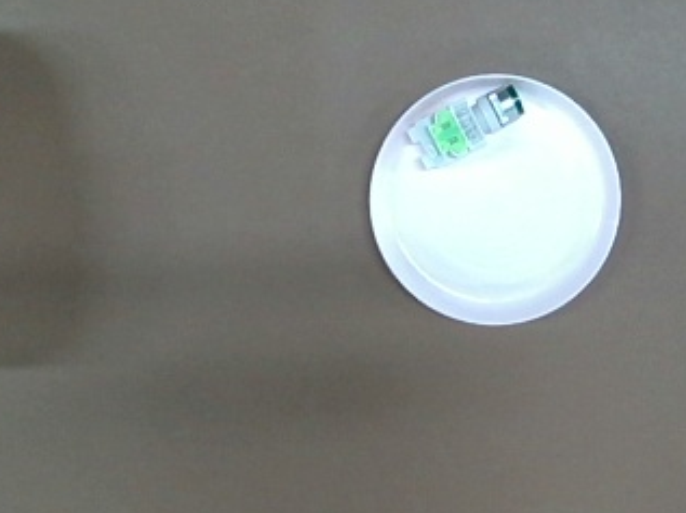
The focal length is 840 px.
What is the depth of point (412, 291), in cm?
62.7
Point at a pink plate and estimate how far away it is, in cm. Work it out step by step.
Pixel: (494, 239)
Edges: (368, 201), (622, 201)
Size in the image = 622 - 368 = 254 px
Physical size ≈ 18.8 cm
Depth = focal length × physical size / size in the image = 840 × 18.8 / 254 = 62.2 cm
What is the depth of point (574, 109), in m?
0.610
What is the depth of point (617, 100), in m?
0.622
